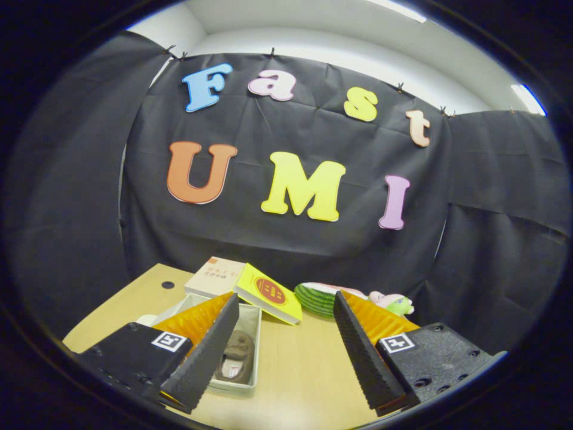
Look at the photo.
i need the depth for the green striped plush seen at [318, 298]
Looks like 23.3 in.
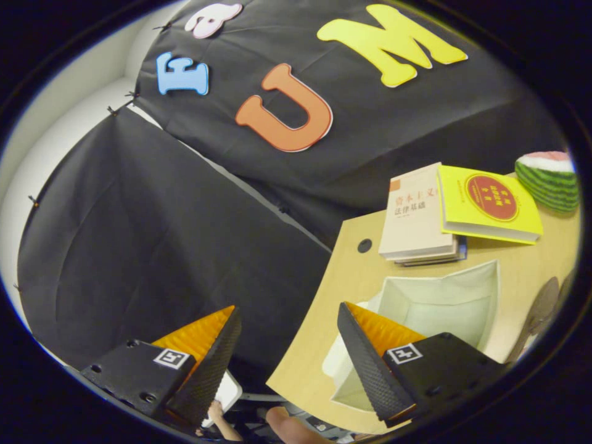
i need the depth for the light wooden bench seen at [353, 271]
Looks like 23.3 in.
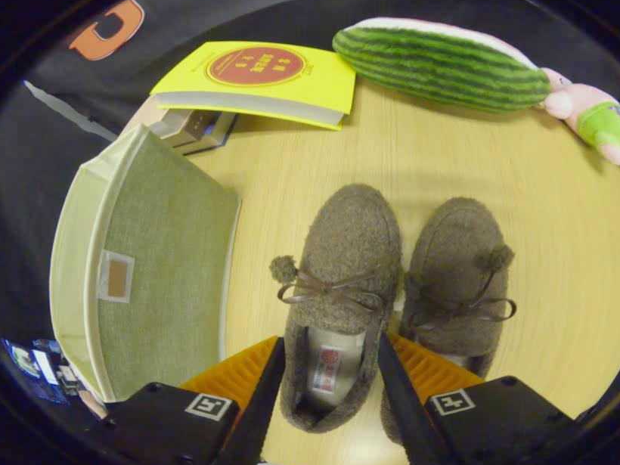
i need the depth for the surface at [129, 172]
Looks like 5.8 in.
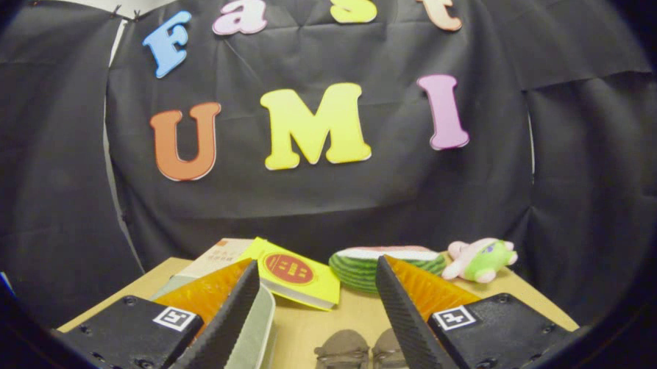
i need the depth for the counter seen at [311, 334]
Looks like 16.2 in.
